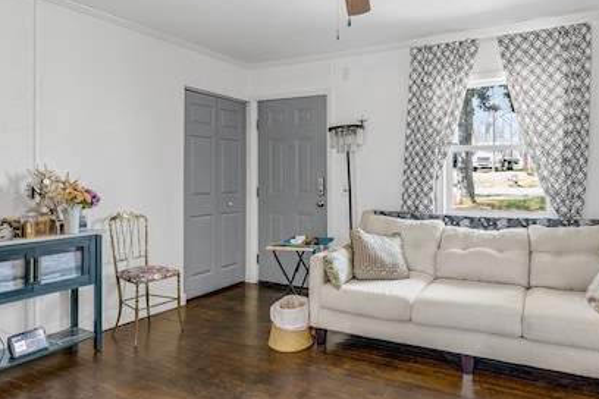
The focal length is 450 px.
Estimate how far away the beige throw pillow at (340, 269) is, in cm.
331.2
